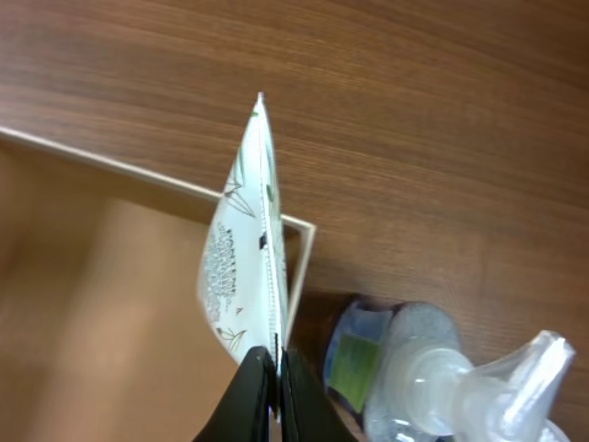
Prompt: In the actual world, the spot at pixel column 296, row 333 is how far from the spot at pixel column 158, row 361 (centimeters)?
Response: Best guess: 10.1 centimeters.

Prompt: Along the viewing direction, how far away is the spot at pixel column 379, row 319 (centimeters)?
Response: About 23.3 centimeters from the camera.

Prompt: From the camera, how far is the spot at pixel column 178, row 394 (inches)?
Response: Maybe 10.9 inches.

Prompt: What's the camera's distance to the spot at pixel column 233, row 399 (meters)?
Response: The camera is 0.066 meters from the spot at pixel column 233, row 399.

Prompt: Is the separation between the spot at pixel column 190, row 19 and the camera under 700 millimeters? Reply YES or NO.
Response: YES

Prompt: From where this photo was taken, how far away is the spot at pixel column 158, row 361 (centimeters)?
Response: Looks like 27.8 centimeters.

